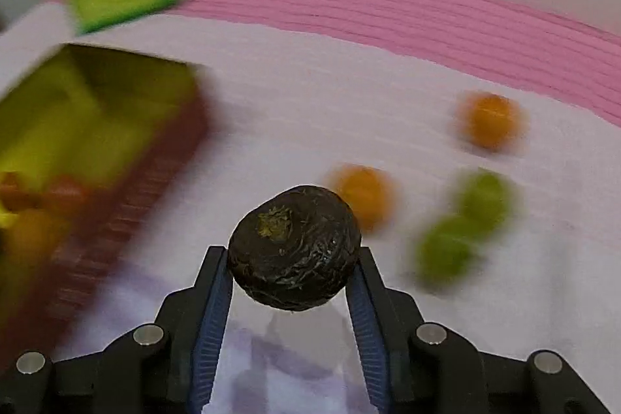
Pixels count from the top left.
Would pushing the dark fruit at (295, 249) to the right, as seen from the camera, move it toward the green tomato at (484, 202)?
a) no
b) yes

b) yes

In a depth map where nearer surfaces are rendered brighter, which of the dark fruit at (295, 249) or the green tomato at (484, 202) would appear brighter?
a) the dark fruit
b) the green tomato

a) the dark fruit

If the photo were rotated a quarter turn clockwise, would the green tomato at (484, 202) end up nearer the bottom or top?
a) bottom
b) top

a) bottom

